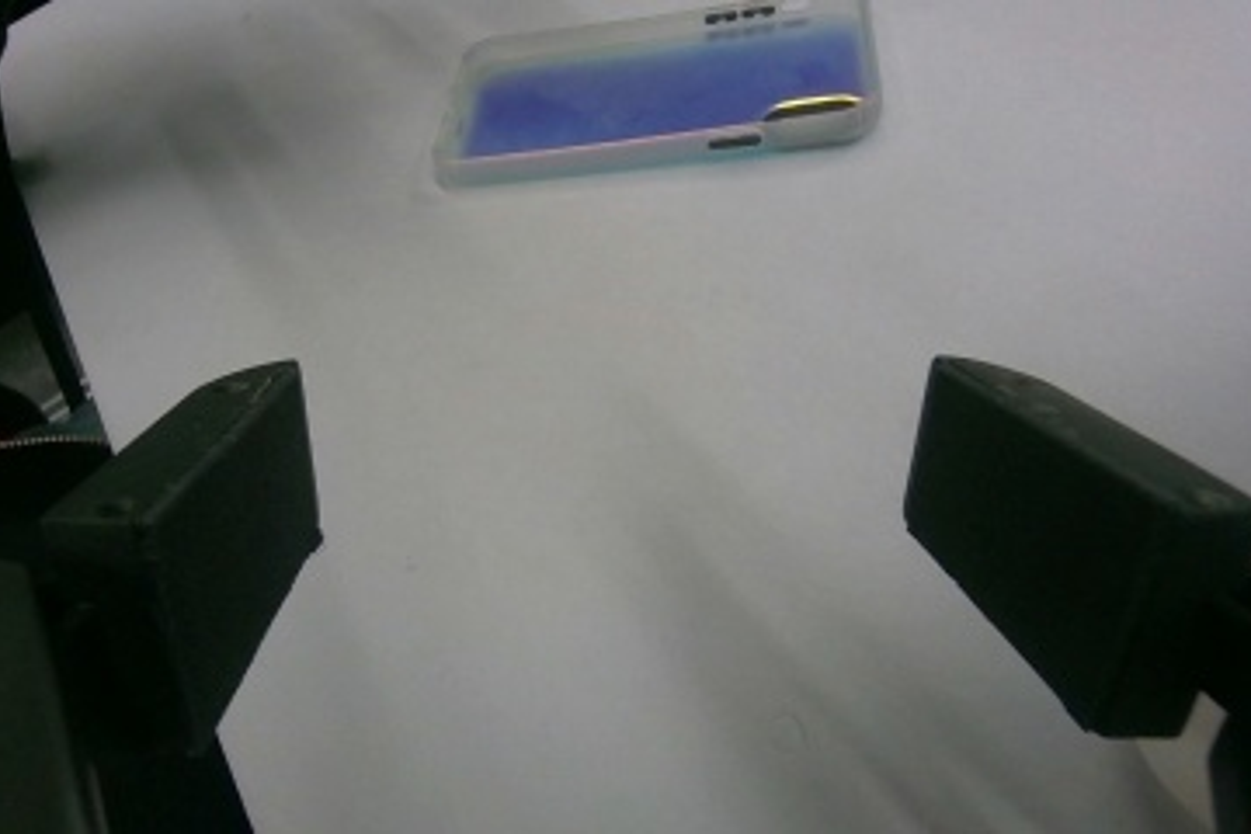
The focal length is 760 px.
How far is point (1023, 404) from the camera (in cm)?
7.5
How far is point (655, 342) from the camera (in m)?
0.20
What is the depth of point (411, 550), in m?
0.19
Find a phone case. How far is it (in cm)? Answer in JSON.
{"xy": [741, 78], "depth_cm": 25.9}
